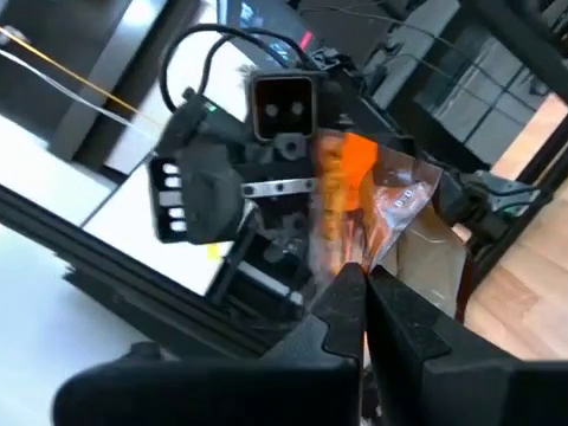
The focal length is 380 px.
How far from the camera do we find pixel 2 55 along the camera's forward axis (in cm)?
285.2

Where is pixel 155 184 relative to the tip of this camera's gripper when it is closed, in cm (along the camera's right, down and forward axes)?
(-10.2, -3.7, 14.1)

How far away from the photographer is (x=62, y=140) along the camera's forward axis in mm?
3056

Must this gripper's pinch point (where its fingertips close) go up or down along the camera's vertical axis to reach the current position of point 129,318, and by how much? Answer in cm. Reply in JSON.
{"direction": "down", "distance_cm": 74.5}

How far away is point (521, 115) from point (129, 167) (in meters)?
2.87

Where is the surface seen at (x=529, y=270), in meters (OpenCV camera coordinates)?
(0.347, 0.081, 0.503)

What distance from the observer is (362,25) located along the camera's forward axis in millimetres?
1274

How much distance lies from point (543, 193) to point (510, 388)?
24.87 inches

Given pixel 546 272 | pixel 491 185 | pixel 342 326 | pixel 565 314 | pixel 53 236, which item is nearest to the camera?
pixel 342 326

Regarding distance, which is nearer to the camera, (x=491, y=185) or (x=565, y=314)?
(x=565, y=314)

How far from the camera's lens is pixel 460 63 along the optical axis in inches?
34.07

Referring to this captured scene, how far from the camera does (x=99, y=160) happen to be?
3.12 meters

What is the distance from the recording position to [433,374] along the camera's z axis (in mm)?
51

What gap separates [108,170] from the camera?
314.3cm

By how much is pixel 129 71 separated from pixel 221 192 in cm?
294.1

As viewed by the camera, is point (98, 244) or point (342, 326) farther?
point (98, 244)

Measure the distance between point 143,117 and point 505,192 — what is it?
9.185ft

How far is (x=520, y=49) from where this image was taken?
0.889 feet

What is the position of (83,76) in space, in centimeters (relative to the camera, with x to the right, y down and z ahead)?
(-138.9, -95.5, 284.6)

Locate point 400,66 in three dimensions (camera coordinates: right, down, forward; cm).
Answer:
(29.9, -37.3, 95.1)

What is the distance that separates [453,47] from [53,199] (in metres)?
2.93

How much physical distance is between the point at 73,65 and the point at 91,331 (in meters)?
1.85

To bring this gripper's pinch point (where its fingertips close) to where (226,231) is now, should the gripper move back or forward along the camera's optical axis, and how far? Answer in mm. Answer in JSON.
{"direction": "forward", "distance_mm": 128}

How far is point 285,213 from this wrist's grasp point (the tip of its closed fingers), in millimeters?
162

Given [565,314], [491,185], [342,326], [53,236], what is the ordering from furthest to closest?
[491,185]
[53,236]
[565,314]
[342,326]

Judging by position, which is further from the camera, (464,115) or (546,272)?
(464,115)

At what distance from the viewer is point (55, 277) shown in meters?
2.90
